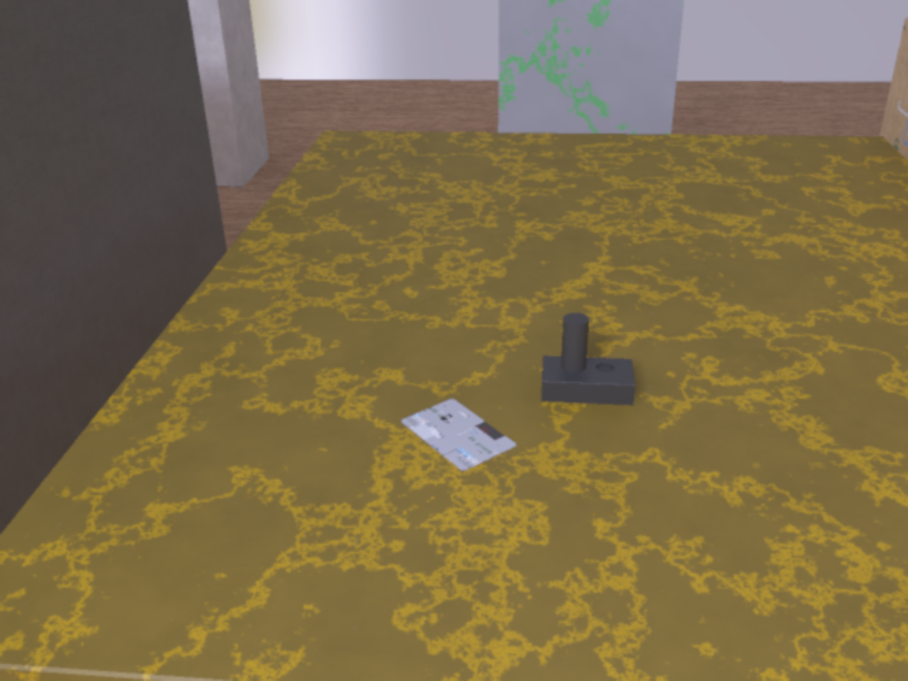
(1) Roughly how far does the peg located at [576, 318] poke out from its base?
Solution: 4.6 cm.
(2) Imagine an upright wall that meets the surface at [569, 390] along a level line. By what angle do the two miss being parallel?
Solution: 1 deg.
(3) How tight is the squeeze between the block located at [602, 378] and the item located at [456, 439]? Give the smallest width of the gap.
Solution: 5.7 cm.
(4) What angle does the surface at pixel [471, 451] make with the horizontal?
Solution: 0 deg.
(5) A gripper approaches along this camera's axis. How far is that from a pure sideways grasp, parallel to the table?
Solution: 29 deg.
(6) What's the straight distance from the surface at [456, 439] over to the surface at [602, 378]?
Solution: 13.8 cm.
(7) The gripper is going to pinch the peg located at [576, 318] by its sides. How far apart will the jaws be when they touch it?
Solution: 2.2 cm.
